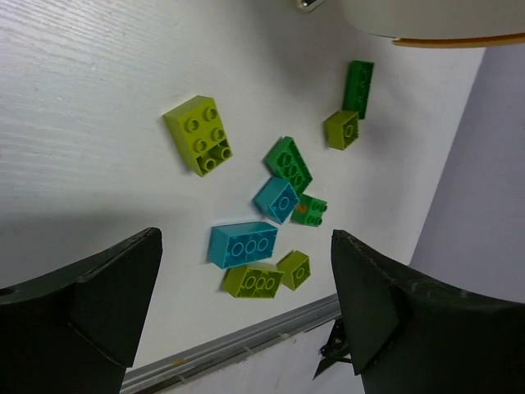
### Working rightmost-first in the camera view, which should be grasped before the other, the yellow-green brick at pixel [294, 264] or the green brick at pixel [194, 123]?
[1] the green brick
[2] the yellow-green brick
[2] the yellow-green brick

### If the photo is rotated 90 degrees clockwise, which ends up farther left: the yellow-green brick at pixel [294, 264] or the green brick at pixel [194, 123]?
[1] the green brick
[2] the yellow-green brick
[2] the yellow-green brick

